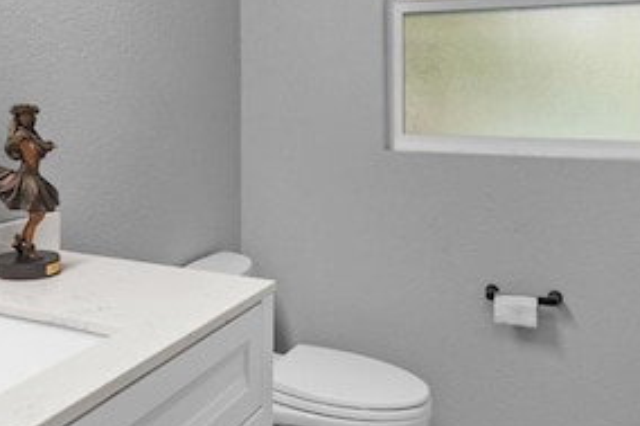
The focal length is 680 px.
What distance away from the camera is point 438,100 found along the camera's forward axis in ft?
7.91

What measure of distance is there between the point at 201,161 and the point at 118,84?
21.0 inches

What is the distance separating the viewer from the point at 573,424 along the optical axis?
2.35 meters

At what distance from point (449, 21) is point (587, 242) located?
2.64 feet

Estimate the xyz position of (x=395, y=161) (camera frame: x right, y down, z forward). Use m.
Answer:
(0.24, -0.18, 2.37)

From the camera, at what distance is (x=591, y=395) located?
2319 millimetres

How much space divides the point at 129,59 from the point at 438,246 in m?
1.18

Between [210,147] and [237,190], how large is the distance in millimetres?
280

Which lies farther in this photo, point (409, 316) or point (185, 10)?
point (409, 316)

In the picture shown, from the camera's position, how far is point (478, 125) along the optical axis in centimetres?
239

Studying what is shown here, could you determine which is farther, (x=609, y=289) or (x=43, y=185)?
(x=609, y=289)

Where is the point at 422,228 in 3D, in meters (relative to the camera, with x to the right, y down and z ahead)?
(0.32, 0.04, 2.38)

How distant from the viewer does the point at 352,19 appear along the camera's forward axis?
91.9 inches

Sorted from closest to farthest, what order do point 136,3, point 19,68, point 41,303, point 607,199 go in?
point 41,303
point 19,68
point 136,3
point 607,199

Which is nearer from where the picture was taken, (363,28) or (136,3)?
(136,3)

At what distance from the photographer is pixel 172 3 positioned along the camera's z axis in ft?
6.49

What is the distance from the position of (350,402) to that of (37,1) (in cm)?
131

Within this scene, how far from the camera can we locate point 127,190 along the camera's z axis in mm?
1843

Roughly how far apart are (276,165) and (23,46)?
1.22 meters

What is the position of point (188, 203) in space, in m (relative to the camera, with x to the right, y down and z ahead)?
(-0.43, -0.03, 2.17)

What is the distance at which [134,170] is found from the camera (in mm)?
1865

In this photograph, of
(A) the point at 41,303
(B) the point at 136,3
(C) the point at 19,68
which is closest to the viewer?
(A) the point at 41,303

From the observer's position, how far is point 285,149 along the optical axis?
248 centimetres
